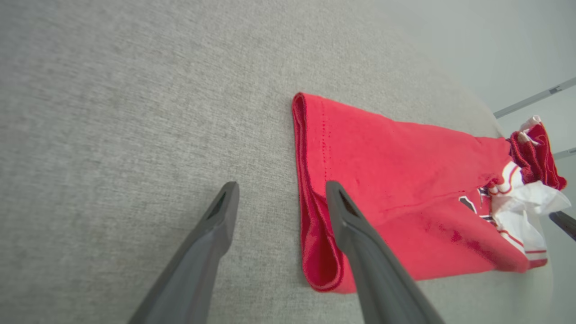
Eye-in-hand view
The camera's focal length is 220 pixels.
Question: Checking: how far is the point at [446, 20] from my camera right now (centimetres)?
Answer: 66.5 centimetres

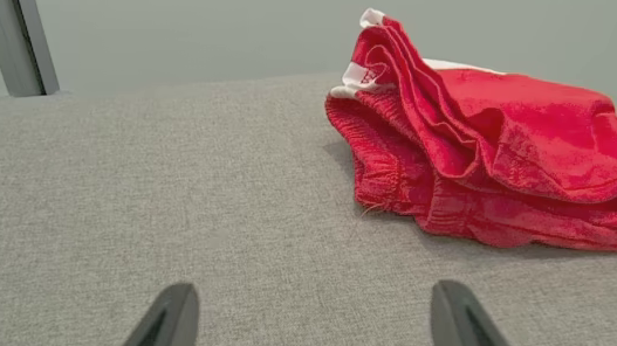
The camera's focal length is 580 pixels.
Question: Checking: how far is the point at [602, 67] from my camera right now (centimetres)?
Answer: 90.5 centimetres

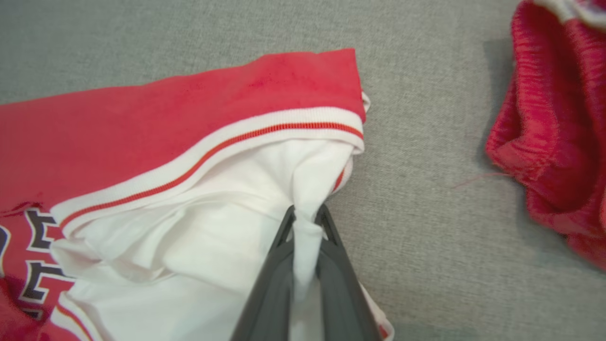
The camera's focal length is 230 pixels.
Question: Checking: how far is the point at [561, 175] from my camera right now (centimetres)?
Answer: 9.6 centimetres

